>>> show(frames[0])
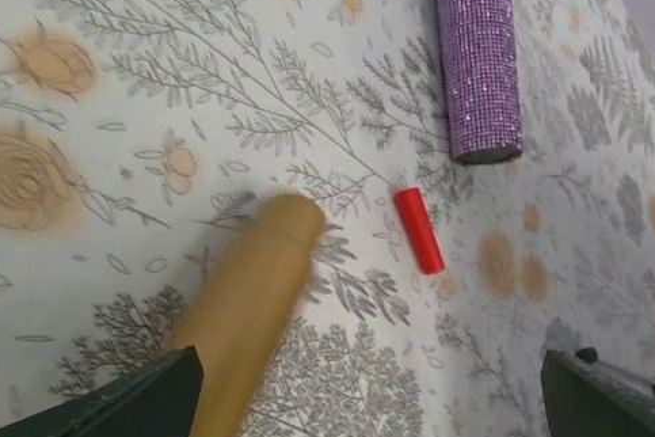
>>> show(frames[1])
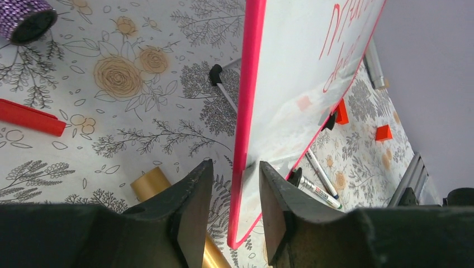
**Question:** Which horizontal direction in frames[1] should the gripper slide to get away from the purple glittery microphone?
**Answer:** right

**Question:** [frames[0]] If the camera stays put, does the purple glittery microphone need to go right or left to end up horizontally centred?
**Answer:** left

